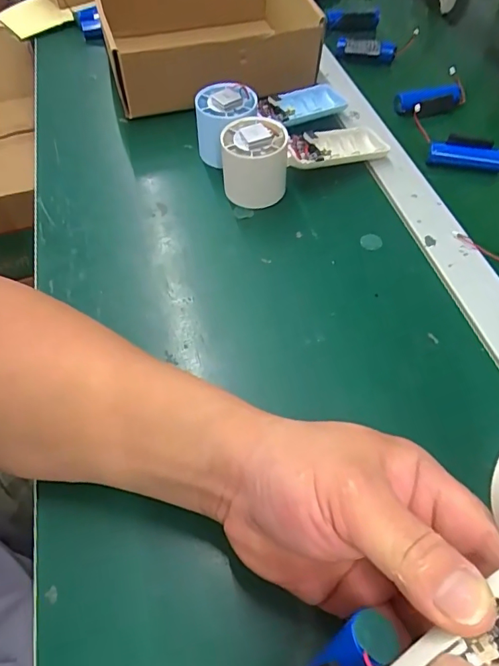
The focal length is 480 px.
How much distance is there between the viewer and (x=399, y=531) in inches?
6.50

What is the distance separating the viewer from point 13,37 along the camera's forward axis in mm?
606

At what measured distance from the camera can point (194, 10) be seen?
540mm

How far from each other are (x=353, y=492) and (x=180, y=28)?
1.926 feet

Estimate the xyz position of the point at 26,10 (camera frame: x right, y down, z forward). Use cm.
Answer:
(-29.8, -43.2, 61.4)

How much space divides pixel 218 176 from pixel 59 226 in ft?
0.48

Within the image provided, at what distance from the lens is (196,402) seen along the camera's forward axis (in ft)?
0.73

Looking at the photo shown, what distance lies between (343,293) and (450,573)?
223 mm

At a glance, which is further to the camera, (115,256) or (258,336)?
(115,256)

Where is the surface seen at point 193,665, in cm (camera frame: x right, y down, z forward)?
(-2.8, 16.6, 24.6)

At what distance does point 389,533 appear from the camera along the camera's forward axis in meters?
0.17

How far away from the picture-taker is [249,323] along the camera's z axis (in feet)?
1.09

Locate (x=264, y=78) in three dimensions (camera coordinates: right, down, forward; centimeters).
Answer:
(1.5, -26.1, 47.9)

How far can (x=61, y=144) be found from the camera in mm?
451

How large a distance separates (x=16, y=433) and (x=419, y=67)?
1.916 ft

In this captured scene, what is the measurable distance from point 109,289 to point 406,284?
0.22m

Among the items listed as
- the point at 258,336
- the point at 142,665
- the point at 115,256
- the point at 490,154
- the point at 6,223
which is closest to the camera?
the point at 142,665

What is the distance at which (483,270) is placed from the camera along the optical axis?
0.36 meters

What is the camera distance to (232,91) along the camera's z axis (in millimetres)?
401

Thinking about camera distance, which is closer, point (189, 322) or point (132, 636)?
point (132, 636)

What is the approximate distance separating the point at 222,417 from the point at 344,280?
17.8 centimetres

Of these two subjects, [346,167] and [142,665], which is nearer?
[142,665]

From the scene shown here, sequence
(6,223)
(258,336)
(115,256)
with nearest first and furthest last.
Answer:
(258,336) < (115,256) < (6,223)
